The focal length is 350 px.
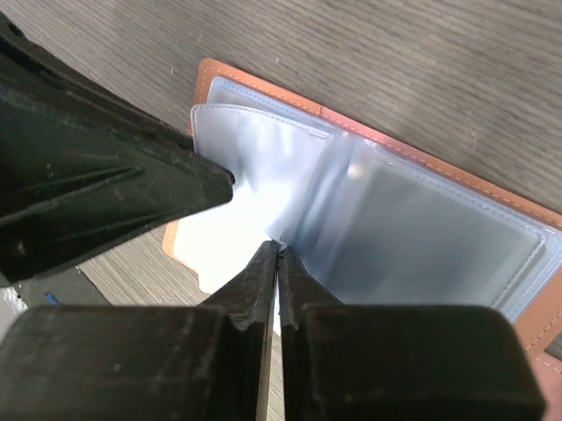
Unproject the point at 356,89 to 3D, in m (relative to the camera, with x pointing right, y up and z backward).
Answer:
(0.026, 0.043, -0.122)

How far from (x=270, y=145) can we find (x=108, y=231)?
0.068 m

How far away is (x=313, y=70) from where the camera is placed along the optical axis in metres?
0.128

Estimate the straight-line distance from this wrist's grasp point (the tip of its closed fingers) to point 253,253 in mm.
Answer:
15

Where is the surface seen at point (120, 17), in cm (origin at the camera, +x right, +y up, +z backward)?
(-8.3, 10.0, -17.6)

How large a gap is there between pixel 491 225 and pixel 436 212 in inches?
0.64

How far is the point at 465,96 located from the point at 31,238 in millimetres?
145

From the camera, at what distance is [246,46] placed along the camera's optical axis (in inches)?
5.55

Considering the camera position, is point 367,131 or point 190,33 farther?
point 190,33

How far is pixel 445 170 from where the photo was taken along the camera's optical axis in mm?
111

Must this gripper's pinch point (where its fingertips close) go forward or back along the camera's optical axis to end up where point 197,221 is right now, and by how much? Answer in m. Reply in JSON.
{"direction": "forward", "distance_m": 0.027}

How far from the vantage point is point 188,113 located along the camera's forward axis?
166 millimetres

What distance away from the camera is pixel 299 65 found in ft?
0.428

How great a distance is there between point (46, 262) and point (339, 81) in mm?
118

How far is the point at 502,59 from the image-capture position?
0.098 meters

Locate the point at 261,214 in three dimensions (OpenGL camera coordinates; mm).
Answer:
(-9, -2, -150)

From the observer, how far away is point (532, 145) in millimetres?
98

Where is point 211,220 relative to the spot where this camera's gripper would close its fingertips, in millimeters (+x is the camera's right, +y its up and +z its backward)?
(-32, 13, -20)

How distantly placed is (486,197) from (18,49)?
14.8 centimetres

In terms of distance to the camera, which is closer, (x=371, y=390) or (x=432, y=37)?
(x=371, y=390)

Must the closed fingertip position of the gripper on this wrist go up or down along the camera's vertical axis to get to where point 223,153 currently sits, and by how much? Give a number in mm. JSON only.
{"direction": "up", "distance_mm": 42}

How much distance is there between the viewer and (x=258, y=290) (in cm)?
9.2

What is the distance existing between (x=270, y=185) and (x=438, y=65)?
0.242 feet

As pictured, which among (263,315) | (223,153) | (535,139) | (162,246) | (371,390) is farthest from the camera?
(162,246)

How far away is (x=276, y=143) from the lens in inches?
5.39

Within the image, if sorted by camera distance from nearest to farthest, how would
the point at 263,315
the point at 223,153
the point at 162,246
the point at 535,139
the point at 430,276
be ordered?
the point at 263,315 < the point at 535,139 < the point at 430,276 < the point at 223,153 < the point at 162,246

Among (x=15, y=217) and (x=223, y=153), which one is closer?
(x=15, y=217)
